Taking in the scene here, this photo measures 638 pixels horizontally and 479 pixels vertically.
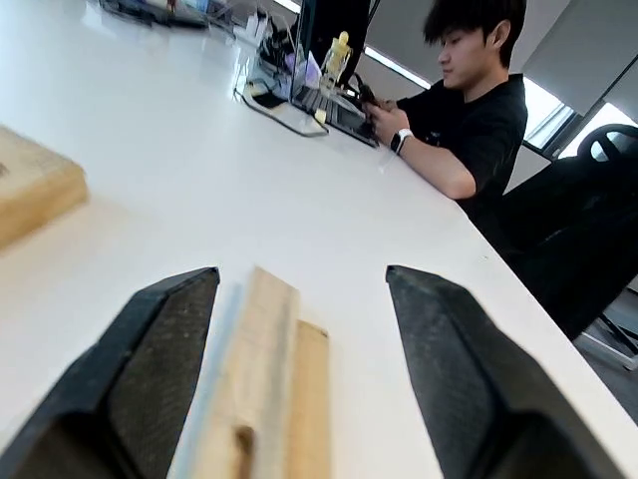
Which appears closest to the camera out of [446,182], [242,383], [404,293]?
[404,293]

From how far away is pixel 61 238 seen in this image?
16.2 centimetres

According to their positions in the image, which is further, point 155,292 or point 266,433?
point 266,433

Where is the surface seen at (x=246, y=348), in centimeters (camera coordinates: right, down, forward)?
(-3.1, 4.3, 14.0)

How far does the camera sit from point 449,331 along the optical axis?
6.4 centimetres

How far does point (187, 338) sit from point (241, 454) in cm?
5.7

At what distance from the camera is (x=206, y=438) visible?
0.107 metres

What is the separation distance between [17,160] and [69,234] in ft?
0.159

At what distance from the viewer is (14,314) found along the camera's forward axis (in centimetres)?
12.8

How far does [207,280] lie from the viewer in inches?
3.71

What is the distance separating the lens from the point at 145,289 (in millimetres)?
73

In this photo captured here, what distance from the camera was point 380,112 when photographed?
0.777 metres

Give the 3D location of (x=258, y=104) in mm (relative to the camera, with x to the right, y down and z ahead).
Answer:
(-100, -274, 547)

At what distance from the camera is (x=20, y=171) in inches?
6.20

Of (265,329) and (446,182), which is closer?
(265,329)

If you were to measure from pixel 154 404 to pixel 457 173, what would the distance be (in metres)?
0.738

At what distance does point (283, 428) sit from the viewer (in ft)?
0.397

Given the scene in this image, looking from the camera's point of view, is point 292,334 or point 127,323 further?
point 292,334

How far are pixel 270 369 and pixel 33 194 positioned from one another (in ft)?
0.497

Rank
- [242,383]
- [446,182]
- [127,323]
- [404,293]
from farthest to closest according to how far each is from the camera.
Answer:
[446,182]
[242,383]
[404,293]
[127,323]

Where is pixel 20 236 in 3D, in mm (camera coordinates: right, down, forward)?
(-150, -10, 153)

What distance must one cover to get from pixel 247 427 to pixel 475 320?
0.308ft

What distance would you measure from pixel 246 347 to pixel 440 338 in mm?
97
